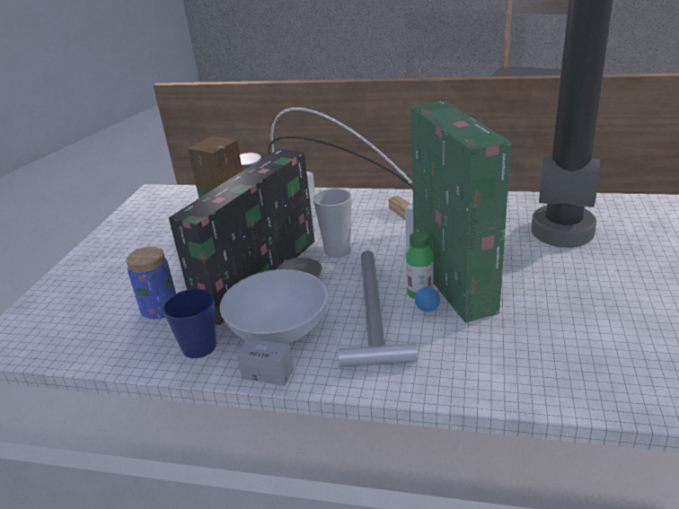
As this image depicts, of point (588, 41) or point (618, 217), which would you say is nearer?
point (588, 41)

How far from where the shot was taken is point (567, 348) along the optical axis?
87.0 cm

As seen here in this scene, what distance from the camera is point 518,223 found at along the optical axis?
118.3 centimetres

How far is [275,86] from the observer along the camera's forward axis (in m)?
1.46

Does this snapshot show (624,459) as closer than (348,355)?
No

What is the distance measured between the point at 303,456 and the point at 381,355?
802 mm

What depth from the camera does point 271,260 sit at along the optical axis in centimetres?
106.9

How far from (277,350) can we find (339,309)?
177mm

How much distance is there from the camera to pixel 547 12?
8.352 ft

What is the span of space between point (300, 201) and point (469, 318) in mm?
375

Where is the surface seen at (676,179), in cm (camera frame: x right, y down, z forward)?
(76.5, -16.9, 138.1)

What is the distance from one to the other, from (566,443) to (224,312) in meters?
1.02

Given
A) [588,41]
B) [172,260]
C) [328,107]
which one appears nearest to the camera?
[588,41]

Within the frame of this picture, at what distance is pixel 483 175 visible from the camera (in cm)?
81.3

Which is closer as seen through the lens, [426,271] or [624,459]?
[426,271]

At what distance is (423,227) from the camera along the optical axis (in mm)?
1017

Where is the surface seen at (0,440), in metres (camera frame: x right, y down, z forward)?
(-0.930, 0.510, 1.687)

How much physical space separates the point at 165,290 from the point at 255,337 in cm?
20.7

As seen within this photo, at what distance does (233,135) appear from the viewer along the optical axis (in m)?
1.56

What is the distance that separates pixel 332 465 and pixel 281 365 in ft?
2.58

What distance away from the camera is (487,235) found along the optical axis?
86.5 cm

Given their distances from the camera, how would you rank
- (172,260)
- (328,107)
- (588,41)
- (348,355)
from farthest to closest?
(328,107), (172,260), (588,41), (348,355)

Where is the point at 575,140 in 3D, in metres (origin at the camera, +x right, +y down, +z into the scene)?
(0.396, -0.191, 1.022)
